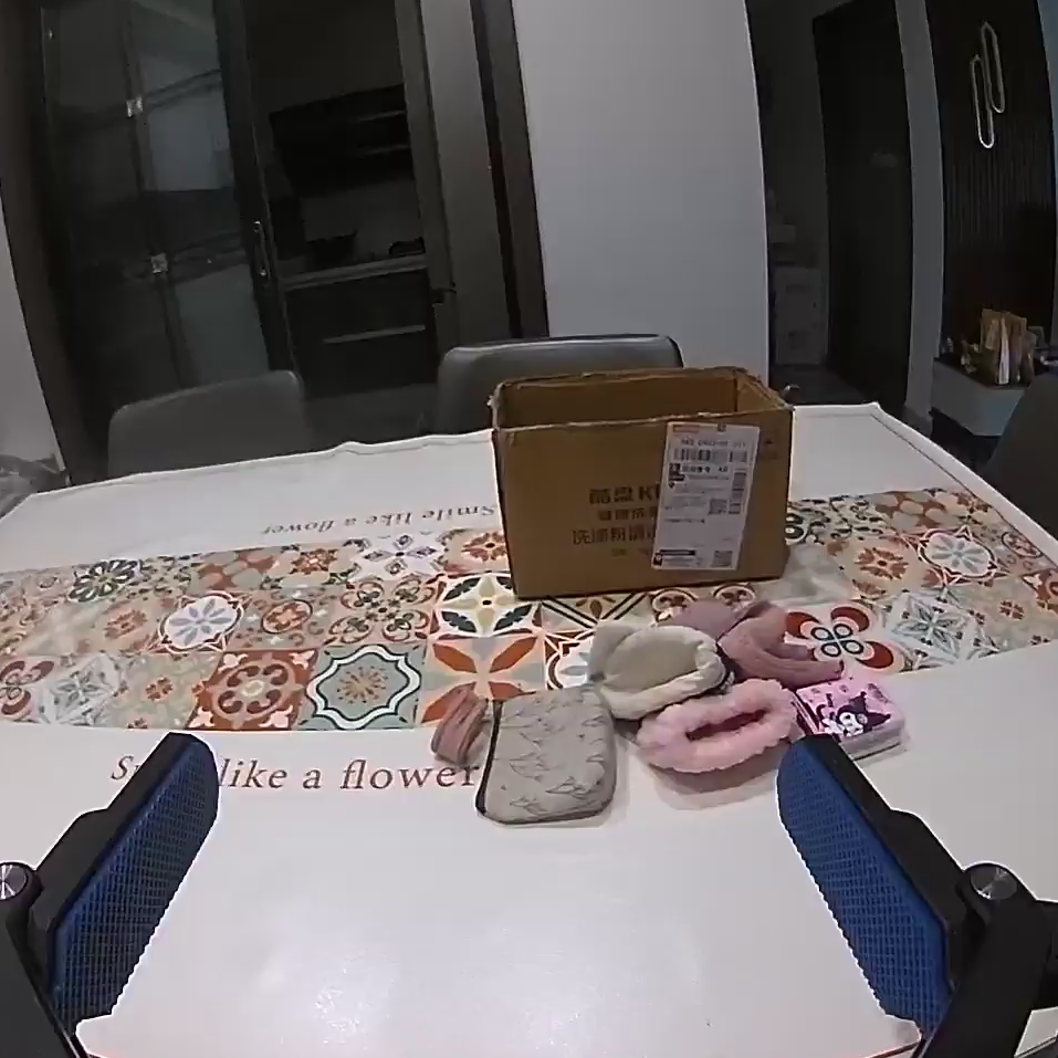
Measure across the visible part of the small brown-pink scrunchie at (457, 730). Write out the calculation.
Real span ~ 4.9 cm
Edge pixels: (451, 765), (474, 690)
Apparent span = sqrt((474 - 451)**2 + (765 - 690)**2) = 78 px
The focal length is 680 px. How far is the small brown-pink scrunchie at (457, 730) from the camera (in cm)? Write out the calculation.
Depth = focal length * real span / apparent span = 680 * 4.9 / 78 = 42.7 cm
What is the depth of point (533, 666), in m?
0.495
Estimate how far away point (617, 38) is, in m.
1.291
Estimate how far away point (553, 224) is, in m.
1.541
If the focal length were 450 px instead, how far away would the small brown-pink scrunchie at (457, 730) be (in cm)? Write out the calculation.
Depth = focal length * real span / apparent span = 450 * 4.9 / 78 = 28.3 cm
